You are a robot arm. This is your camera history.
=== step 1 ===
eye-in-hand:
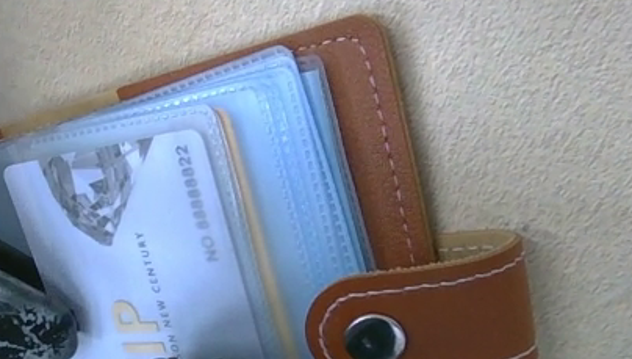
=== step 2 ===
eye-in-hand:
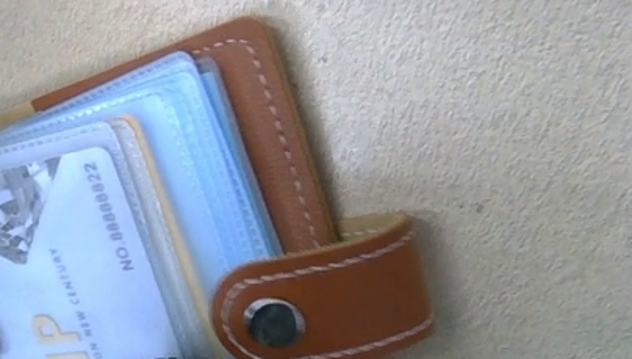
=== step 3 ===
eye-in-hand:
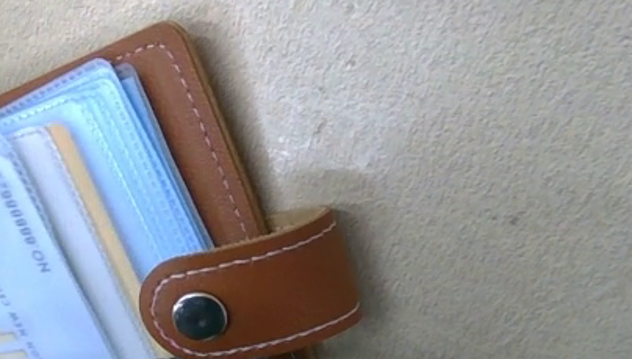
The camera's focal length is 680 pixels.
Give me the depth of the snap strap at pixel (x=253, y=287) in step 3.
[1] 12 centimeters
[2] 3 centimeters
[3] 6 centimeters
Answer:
[1] 12 centimeters
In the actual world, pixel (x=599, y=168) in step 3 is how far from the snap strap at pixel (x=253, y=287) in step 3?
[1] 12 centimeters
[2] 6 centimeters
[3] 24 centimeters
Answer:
[2] 6 centimeters
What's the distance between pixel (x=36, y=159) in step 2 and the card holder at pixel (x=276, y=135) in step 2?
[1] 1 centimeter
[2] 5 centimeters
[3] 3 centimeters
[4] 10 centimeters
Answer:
[2] 5 centimeters
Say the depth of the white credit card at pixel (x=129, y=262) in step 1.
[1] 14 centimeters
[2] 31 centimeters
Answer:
[1] 14 centimeters
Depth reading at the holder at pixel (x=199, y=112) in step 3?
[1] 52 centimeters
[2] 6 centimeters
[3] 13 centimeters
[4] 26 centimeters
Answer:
[3] 13 centimeters
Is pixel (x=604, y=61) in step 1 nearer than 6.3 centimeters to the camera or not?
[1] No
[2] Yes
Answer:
[1] No
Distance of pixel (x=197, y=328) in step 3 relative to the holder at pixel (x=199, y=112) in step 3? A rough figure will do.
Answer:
4 centimeters
